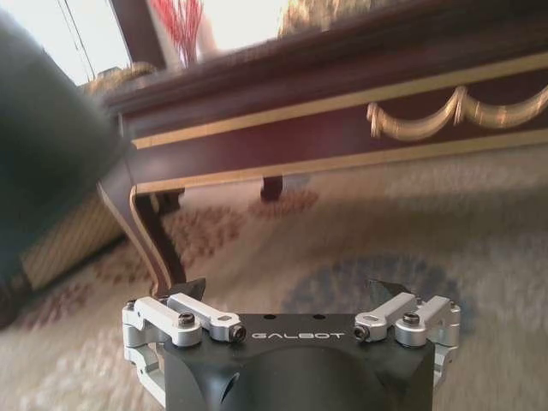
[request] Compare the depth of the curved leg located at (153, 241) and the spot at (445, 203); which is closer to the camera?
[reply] The curved leg located at (153, 241).
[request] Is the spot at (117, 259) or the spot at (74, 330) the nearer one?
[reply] The spot at (74, 330).
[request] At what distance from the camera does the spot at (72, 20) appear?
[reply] About 255.6 cm.
